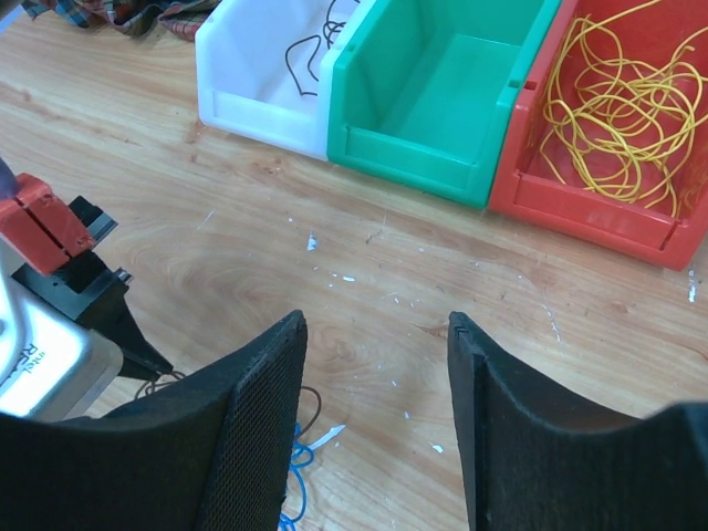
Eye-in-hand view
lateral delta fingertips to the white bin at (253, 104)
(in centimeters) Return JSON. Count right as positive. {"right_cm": -10.2}
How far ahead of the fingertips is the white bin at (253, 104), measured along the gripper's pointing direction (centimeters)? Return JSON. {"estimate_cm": 23.8}
